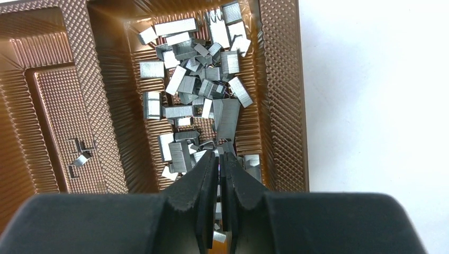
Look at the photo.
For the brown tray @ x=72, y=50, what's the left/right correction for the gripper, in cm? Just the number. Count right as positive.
-9.1
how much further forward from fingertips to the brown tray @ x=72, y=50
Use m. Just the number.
0.046
